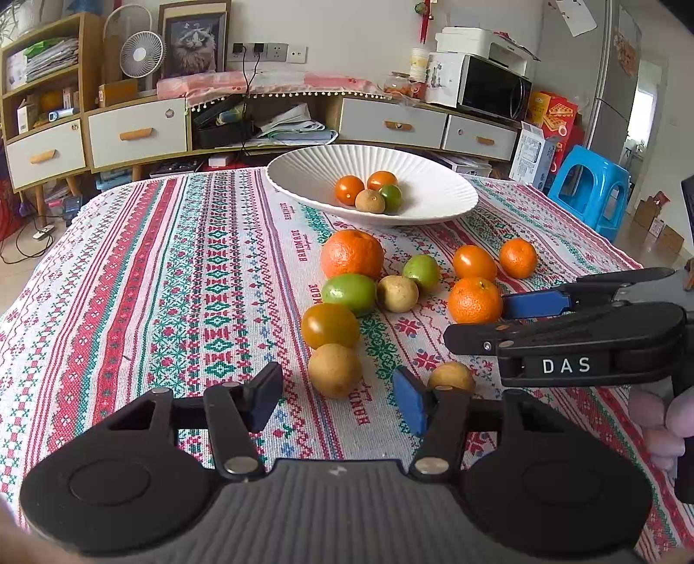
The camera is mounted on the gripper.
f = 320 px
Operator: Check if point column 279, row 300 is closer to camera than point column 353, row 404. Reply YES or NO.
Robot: NO
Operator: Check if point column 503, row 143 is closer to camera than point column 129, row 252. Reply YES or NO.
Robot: NO
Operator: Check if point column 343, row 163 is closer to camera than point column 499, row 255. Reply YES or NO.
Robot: NO
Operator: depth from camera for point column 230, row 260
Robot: Approximately 23.9 cm.
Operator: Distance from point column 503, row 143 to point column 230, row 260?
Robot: About 157.0 cm apart.
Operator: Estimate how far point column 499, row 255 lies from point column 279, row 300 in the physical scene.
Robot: It comes to 20.4 cm.
